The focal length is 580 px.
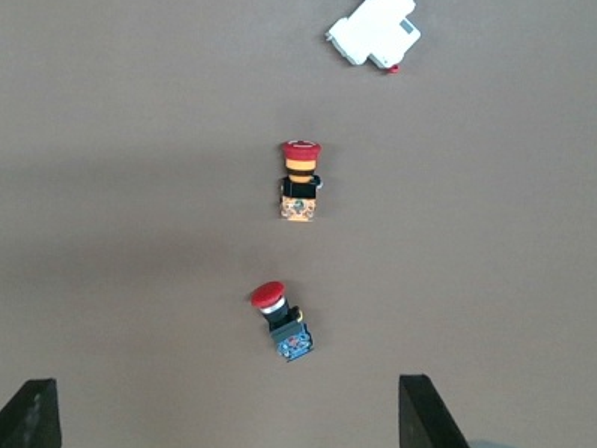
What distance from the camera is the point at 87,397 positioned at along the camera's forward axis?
64.5 cm

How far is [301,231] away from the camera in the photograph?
61.1cm

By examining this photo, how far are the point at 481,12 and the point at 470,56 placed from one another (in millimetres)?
43

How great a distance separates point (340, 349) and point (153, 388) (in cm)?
21.0

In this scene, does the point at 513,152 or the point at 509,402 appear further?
the point at 509,402

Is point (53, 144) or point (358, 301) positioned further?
point (358, 301)

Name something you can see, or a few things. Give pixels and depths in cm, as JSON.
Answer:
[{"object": "red buttons", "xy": [298, 182], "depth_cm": 57.1}]

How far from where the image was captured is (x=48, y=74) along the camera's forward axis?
554 mm

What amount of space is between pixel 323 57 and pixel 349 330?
0.291m

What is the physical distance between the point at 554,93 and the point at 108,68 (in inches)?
17.72

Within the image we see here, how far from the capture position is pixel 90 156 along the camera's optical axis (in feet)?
1.893

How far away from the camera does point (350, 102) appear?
0.580 metres

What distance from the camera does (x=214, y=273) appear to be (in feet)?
2.023

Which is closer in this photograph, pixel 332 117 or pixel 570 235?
pixel 332 117

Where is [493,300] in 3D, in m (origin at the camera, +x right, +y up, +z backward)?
(0.209, -0.081, -0.644)

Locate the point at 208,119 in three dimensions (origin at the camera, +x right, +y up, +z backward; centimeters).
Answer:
(-9.1, 10.6, -57.5)

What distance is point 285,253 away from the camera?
616 millimetres

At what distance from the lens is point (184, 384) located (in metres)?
0.647
